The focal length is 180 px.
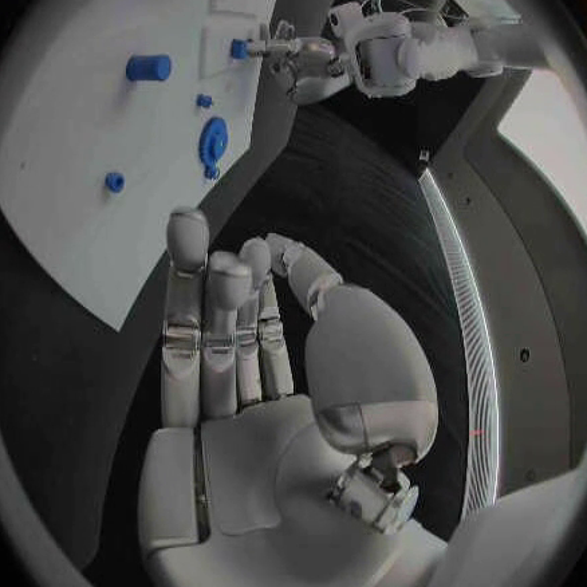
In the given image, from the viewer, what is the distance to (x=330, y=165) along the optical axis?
5.209 feet

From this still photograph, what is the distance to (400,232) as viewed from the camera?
57.63 inches

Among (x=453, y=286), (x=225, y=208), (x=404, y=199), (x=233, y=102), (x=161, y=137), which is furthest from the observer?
(x=404, y=199)

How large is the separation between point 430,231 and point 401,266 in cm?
105.5

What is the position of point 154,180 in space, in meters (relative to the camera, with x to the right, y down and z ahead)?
(-0.157, -0.103, 0.152)

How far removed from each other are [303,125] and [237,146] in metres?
2.147

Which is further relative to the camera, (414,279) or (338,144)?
(338,144)

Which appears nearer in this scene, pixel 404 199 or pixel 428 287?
pixel 428 287

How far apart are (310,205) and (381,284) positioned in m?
0.656

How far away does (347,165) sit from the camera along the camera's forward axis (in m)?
1.711

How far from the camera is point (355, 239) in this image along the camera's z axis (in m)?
1.210

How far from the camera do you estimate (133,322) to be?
20.9 centimetres

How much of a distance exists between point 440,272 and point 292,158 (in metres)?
1.670

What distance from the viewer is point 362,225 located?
130.5 centimetres

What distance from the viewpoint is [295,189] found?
4.022ft

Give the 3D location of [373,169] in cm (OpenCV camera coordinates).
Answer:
(99.1, -123.2, 191.0)

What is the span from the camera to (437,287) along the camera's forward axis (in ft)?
4.351

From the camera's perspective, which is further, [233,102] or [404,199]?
[404,199]

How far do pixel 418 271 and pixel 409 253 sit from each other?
148 mm

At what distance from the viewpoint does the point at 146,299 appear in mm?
231

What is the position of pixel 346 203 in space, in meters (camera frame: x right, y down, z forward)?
(0.436, -0.595, 1.374)

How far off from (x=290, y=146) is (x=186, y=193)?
1626 mm

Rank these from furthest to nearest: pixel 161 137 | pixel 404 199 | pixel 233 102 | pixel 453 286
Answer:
1. pixel 404 199
2. pixel 453 286
3. pixel 233 102
4. pixel 161 137
